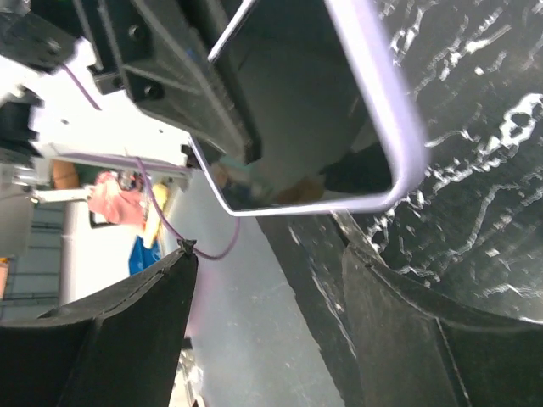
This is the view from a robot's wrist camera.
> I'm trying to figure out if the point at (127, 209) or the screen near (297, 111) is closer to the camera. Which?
The screen near (297, 111)
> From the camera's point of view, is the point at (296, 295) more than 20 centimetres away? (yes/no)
Yes
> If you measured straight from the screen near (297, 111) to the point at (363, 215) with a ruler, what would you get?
30.4 centimetres
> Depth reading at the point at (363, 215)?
39.1 centimetres
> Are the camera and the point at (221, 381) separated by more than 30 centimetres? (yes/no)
Yes
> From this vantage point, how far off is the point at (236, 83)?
13.7 centimetres
